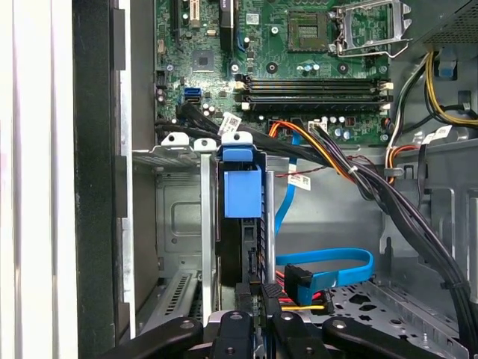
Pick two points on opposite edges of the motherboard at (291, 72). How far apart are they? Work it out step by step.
Physical size ≈ 24.5 cm
Edge pixels: (155, 72), (388, 72)
Apparent size = 388 - 155 = 233 px
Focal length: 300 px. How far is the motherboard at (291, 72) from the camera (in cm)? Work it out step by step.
Distance = focal length × physical size / apparent size = 300 × 24.5 / 233 = 31.5 cm
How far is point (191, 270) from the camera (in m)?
0.314
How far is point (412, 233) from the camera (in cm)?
21.0
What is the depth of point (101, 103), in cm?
14.8
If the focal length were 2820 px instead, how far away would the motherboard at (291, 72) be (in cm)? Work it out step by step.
Distance = focal length × physical size / apparent size = 2820 × 24.5 / 233 = 296.5 cm
